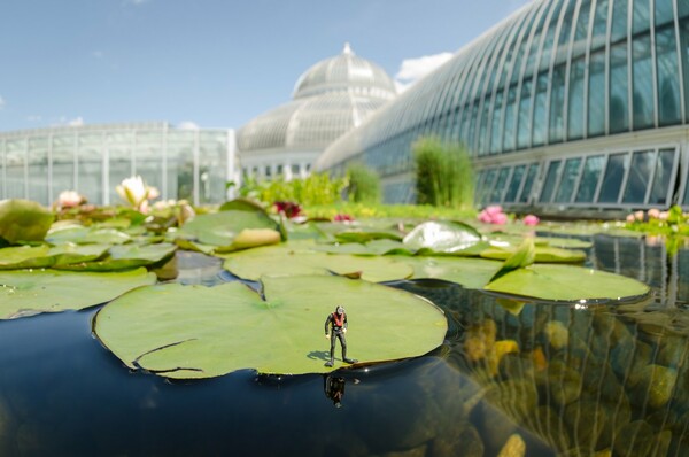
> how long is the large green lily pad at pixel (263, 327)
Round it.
Approximately 17cm.
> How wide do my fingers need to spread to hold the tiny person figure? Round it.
Around 1cm, I'd say.
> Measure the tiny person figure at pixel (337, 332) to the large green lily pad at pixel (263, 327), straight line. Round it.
I get 5cm.
